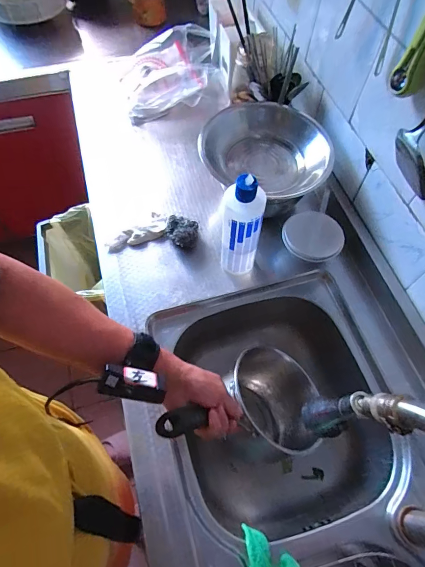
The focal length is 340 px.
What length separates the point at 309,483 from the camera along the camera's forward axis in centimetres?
64.9

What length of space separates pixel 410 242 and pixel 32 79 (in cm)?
101.2

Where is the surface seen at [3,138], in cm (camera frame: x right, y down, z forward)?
(-64.2, -44.5, 105.7)

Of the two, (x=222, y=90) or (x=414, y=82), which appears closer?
(x=414, y=82)

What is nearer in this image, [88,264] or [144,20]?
[88,264]

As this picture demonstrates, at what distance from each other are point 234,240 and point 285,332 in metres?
0.302

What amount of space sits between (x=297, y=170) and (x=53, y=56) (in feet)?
3.145

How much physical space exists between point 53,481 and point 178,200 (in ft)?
1.901

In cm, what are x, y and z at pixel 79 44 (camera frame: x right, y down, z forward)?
(-42.4, -76.0, 109.6)

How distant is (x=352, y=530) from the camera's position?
0.489 metres

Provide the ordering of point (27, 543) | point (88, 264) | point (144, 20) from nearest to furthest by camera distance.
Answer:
point (27, 543)
point (88, 264)
point (144, 20)

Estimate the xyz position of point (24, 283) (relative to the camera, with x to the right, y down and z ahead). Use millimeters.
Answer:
(-193, 0, 354)

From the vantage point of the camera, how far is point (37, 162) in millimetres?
1141

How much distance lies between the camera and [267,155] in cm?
69.2

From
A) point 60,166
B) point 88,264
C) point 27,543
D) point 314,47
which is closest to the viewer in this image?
point 27,543

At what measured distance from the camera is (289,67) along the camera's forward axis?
662 millimetres

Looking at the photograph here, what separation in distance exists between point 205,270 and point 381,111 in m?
0.386

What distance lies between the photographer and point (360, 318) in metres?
0.647

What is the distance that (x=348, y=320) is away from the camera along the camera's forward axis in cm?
65.2

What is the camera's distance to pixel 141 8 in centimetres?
104.4

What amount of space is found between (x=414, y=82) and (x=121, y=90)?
71.1 cm

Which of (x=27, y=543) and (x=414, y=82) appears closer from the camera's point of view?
(x=27, y=543)

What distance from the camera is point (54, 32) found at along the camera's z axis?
1052 mm
